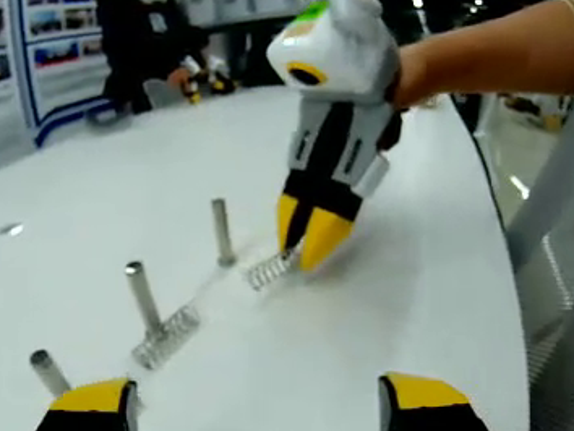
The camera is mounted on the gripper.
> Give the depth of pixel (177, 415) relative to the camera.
15.8 centimetres.
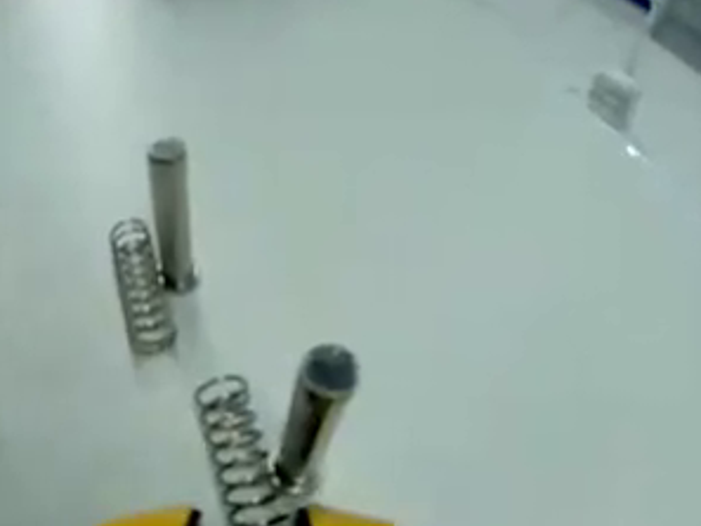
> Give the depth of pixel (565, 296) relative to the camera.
20.6 centimetres.
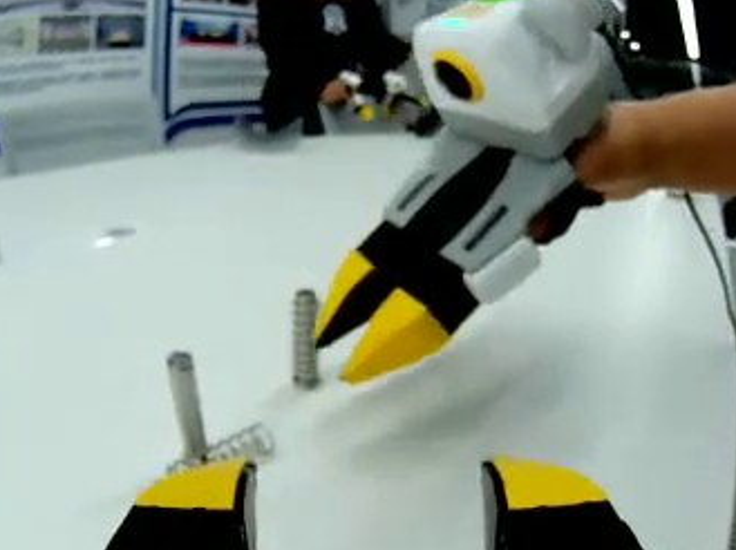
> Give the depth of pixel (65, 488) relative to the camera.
16.9 centimetres.
